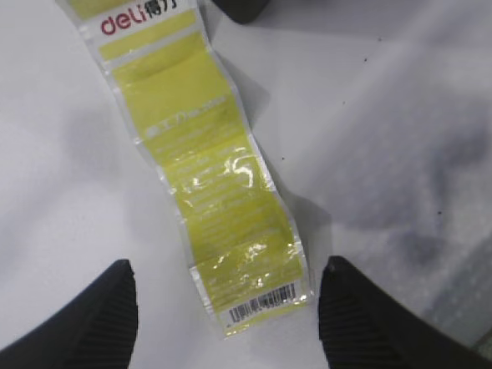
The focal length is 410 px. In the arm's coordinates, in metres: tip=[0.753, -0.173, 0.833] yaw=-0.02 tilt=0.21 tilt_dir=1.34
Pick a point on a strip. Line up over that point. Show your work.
Strip: at (213, 184)
Where the gripper would land: (221, 238)
Error right in the image ≈ -0.002 m
Error up in the image ≈ 0.019 m
Image right, in the arm's axes = (cos(yaw), sin(yaw)) = (cos(-0.02), sin(-0.02)) = (1.000, -0.020)
Image up, in the arm's axes = (-sin(yaw), cos(yaw)) = (0.020, 1.000)
Move = error right × image right + error up × image up = -0.002 × (1.000, -0.020) + 0.019 × (0.020, 1.000) = (-0.002, 0.019) m
Goal = tip + move = (0.753, -0.173) + (-0.002, 0.019) = (0.751, -0.154) m
Distance to move = √((-0.002)² + 0.019²) = 0.019 m
Lined up to begin with (within 0.02 m)? 0.019 < 0.02, so yes
